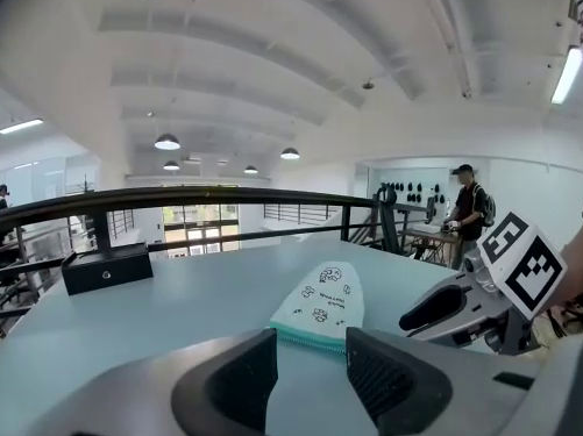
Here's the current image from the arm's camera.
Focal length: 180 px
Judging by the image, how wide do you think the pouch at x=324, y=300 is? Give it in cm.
12.5 cm
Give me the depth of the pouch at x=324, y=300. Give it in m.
0.280 m
